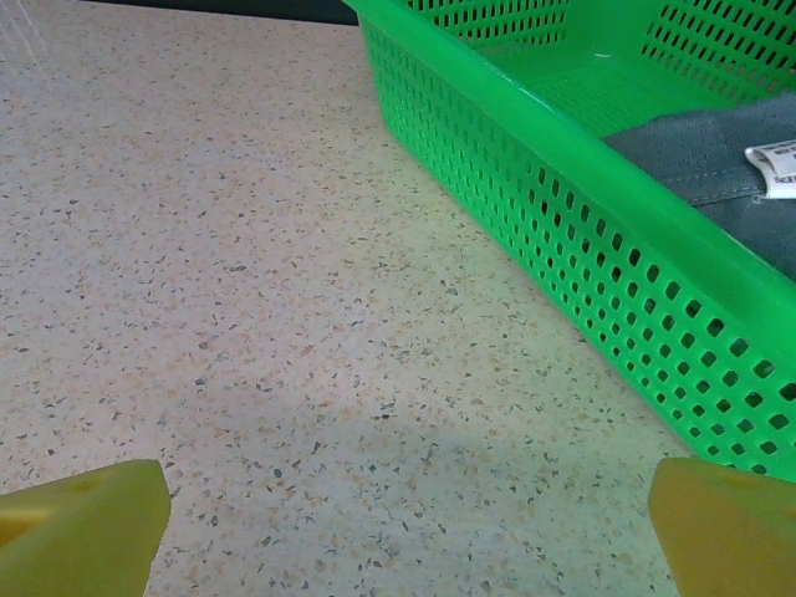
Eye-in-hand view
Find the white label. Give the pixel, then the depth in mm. x=774, y=167, 124 mm
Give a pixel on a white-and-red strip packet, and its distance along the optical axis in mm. can't see any white-and-red strip packet
